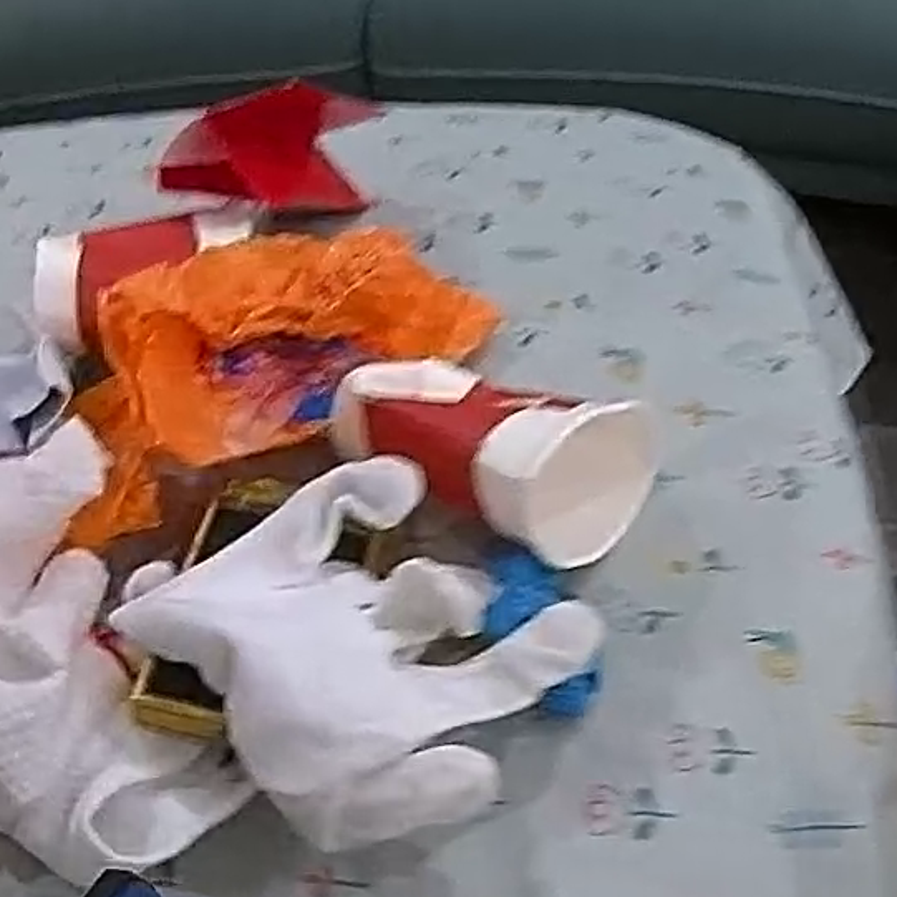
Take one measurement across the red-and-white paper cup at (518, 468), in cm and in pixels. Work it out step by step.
Physical size ≈ 10.2 cm
Edge pixels: (331, 430), (649, 495)
Size in pixels = √((649 - 331)² + (495 - 430)²) = 325 px
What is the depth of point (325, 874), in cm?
25.3
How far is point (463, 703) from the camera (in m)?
0.253
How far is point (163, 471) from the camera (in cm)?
29.4
